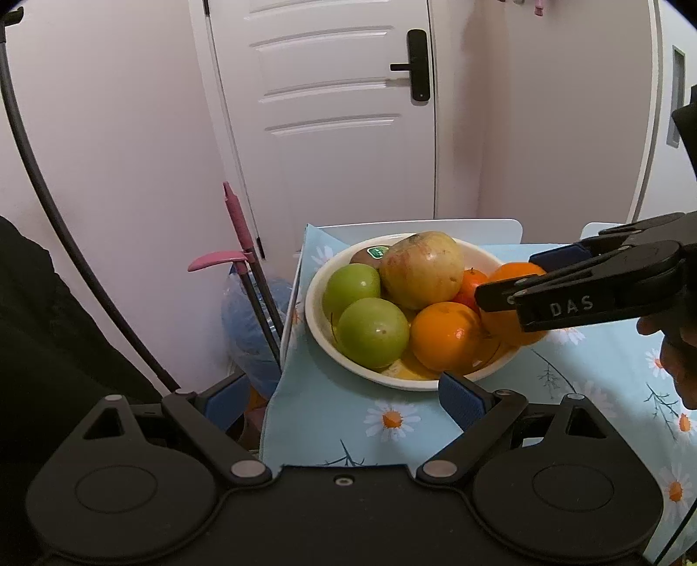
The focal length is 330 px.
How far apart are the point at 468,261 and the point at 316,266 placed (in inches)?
6.35

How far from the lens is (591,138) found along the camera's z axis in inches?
18.09

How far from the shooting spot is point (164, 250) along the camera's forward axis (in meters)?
0.778

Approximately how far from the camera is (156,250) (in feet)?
2.432

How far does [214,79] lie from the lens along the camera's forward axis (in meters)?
0.908

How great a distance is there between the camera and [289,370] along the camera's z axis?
24.1 centimetres

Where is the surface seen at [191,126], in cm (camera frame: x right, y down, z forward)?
(-51.2, -58.1, 87.8)

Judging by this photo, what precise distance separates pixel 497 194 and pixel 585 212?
20.90 inches

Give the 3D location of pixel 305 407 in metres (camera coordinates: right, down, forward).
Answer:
(-0.030, 0.081, 0.237)

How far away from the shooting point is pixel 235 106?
993mm

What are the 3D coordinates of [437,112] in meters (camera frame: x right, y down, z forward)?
(0.336, -0.684, 1.006)

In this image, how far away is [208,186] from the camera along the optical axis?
40.74 inches

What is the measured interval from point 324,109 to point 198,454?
1.196m

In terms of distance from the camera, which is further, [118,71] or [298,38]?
[298,38]

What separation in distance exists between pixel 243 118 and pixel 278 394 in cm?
114.4

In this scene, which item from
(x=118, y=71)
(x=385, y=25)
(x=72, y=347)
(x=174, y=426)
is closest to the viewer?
(x=174, y=426)

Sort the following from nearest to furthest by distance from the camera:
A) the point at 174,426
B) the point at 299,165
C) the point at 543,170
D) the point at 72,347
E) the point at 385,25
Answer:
1. the point at 174,426
2. the point at 72,347
3. the point at 543,170
4. the point at 385,25
5. the point at 299,165

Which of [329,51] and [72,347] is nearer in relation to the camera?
[72,347]

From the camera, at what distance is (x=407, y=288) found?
256 millimetres

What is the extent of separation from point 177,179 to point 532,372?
984 mm

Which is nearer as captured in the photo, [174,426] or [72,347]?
[174,426]

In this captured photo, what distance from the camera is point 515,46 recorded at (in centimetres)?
61.5

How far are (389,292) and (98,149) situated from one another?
67.8 centimetres
